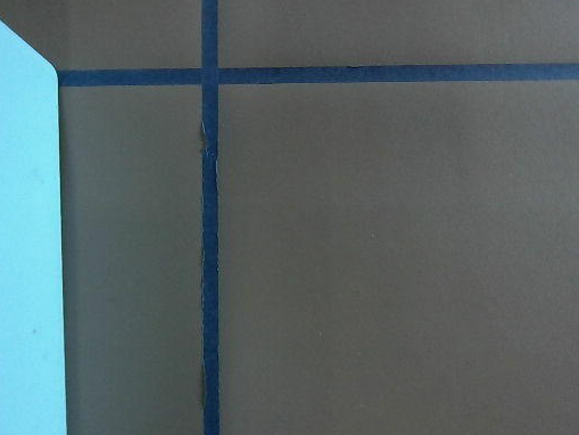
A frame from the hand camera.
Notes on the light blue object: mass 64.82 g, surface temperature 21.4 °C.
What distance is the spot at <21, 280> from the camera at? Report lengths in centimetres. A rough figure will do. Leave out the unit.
26
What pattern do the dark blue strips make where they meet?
A cross shape
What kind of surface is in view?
A plain, flat grey-brown surface
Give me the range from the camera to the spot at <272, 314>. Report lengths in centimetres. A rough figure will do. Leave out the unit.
33
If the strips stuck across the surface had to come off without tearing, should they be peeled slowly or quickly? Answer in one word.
Slowly
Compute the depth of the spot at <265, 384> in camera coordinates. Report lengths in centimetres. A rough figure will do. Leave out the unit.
33
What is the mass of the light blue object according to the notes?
The light blue object has a mass of 64.82 g.
